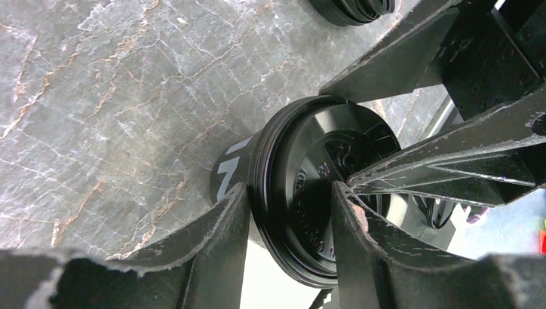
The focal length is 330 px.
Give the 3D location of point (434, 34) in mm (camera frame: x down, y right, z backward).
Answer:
(-55, 74, -143)

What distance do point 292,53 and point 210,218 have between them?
0.653 feet

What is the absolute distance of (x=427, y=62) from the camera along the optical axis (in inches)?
6.27

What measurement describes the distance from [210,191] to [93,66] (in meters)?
0.100

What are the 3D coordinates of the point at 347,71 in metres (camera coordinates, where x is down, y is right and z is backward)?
(-0.041, 0.037, -0.158)

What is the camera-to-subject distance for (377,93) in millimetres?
175

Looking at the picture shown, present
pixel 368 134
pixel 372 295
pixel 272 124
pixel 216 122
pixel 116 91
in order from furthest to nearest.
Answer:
pixel 216 122 > pixel 116 91 > pixel 368 134 > pixel 272 124 > pixel 372 295

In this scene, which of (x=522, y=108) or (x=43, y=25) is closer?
(x=522, y=108)

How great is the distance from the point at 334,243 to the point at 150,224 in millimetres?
118

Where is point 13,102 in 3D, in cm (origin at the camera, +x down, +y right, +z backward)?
(-2.6, -12.9, -17.0)

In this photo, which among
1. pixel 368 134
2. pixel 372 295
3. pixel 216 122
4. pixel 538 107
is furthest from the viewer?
pixel 216 122

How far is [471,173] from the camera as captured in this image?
5.29 inches

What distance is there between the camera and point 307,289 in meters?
0.259

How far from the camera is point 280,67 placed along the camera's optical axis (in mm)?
262

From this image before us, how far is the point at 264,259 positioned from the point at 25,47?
0.191 meters

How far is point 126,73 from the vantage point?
0.199 metres

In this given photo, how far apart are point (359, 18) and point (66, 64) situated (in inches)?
8.65

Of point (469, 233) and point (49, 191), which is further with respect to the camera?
point (469, 233)

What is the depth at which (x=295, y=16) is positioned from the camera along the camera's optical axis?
0.275 meters

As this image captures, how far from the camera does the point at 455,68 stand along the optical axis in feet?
0.558

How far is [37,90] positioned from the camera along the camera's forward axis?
17.5 cm

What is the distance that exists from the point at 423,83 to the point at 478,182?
0.061 metres

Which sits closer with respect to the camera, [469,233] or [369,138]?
[369,138]
